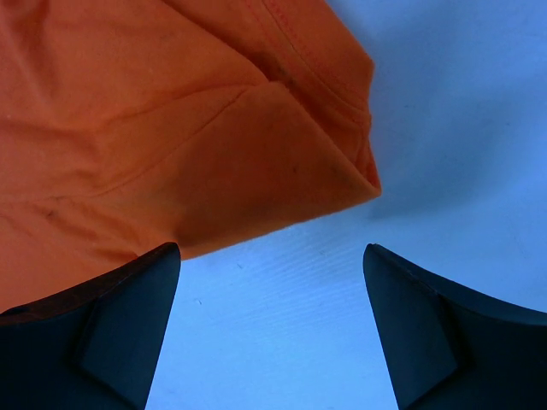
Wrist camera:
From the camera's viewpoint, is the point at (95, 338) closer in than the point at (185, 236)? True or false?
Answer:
True
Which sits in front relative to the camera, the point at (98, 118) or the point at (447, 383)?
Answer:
Comparing the point at (98, 118) with the point at (447, 383), the nearer to the camera is the point at (447, 383).
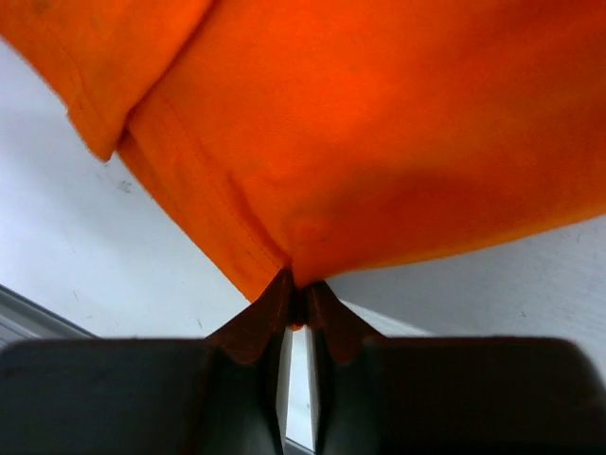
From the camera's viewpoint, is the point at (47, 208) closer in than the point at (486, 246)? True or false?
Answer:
False
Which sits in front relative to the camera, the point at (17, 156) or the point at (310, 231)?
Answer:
Comparing the point at (17, 156) with the point at (310, 231), the nearer to the camera is the point at (310, 231).
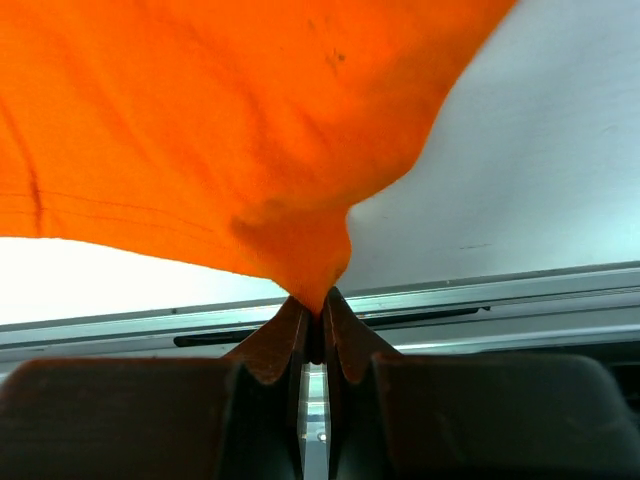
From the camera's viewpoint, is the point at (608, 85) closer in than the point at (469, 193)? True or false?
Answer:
True
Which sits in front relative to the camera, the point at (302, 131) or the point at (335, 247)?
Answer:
Comparing the point at (302, 131) with the point at (335, 247), the nearer to the camera is the point at (302, 131).
